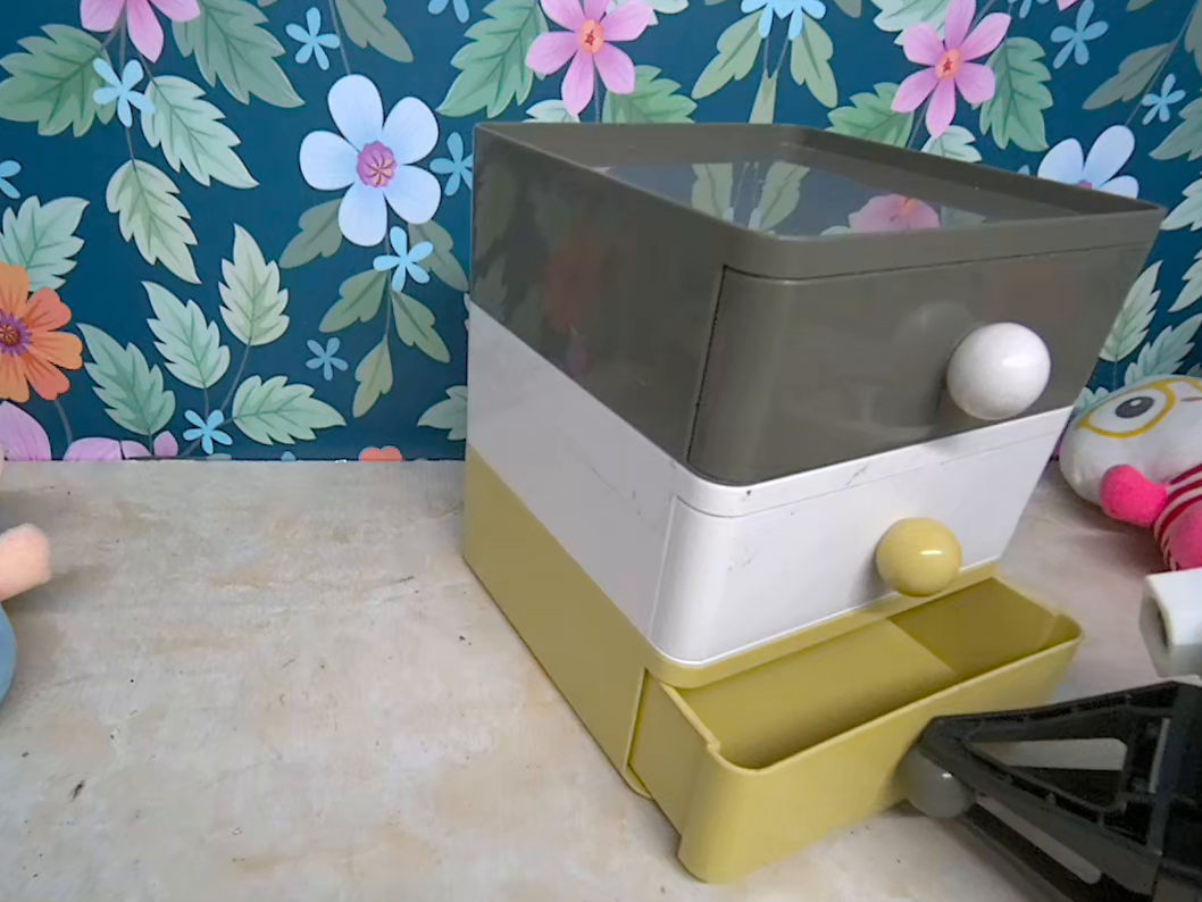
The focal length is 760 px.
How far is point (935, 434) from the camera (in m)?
0.269
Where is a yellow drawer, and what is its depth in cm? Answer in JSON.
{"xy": [802, 774], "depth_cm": 27.4}
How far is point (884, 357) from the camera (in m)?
0.239
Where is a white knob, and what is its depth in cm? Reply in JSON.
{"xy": [999, 367], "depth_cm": 24.1}
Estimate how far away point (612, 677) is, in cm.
32.3
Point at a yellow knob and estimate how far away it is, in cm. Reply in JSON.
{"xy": [916, 556], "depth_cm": 28.1}
